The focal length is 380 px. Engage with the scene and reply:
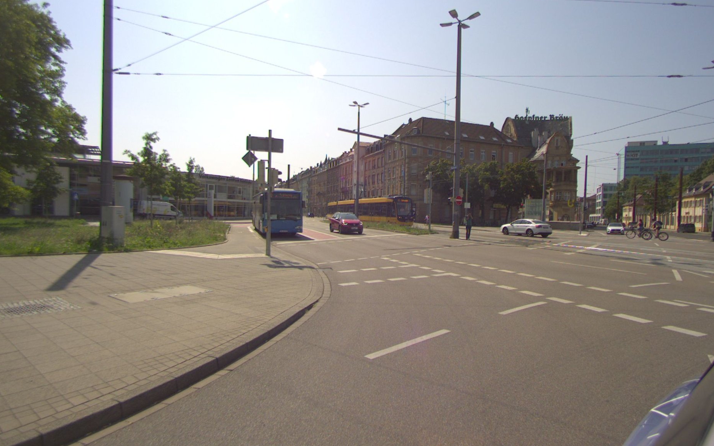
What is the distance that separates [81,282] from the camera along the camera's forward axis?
756 cm

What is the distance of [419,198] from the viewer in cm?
6907

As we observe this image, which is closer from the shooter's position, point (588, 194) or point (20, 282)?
point (20, 282)

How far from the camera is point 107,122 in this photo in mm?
14362

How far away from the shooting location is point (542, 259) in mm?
13287

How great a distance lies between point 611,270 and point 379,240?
12.2 metres

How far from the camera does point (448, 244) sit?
62.6 feet

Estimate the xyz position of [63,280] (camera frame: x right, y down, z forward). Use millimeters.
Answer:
(-5932, 1111, 7728)

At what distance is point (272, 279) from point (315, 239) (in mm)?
12903

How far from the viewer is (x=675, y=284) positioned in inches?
345

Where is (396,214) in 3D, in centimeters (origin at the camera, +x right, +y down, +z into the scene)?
(413, -86, 4017)

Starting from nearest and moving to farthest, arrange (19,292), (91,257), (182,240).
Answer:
(19,292) < (91,257) < (182,240)

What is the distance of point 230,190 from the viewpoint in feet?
240

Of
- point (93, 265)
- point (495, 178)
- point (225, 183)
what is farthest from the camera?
point (495, 178)

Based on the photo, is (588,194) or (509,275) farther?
(588,194)

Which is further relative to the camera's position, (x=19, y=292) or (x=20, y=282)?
(x=20, y=282)

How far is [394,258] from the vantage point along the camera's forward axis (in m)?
13.6

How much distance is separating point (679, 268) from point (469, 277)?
25.0 feet

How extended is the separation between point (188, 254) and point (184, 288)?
564cm

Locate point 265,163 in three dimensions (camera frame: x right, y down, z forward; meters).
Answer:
(-3.42, -2.12, 14.20)

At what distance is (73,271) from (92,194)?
61756 millimetres

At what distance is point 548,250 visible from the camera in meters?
16.5

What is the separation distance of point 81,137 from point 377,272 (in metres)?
33.4
